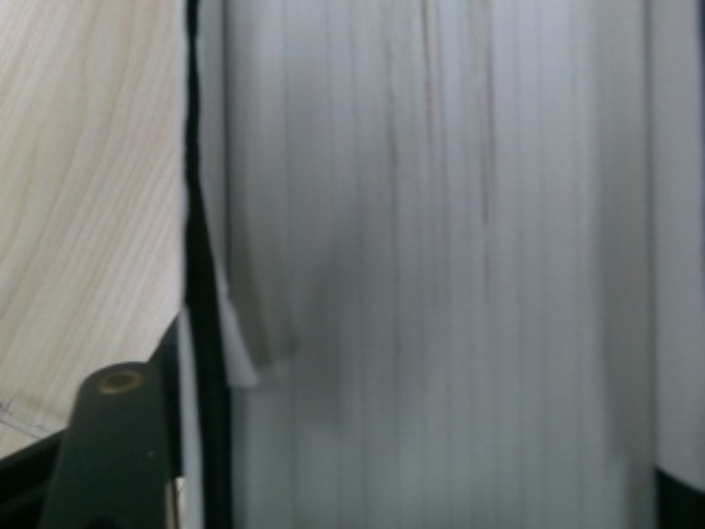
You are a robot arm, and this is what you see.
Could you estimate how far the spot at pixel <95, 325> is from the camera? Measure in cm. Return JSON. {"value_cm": 24.0}
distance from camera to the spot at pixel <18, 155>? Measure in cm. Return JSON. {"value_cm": 24.3}
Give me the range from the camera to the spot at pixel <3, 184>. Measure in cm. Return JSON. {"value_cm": 24.2}
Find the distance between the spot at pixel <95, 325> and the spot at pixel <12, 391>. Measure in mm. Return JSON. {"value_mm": 55}
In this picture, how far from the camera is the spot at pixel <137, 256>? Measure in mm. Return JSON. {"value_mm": 243}
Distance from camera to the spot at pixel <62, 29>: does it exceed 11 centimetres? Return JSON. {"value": true}
